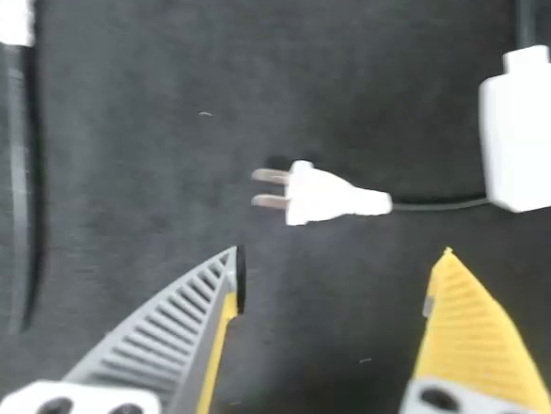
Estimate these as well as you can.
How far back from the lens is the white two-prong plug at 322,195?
168 mm.

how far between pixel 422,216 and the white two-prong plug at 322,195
50 mm.

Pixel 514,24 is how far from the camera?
161 mm.

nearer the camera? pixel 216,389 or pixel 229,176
Pixel 229,176.

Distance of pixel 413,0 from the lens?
157 mm.

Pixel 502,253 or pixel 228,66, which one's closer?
Pixel 228,66.

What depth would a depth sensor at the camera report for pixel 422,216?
187 mm.

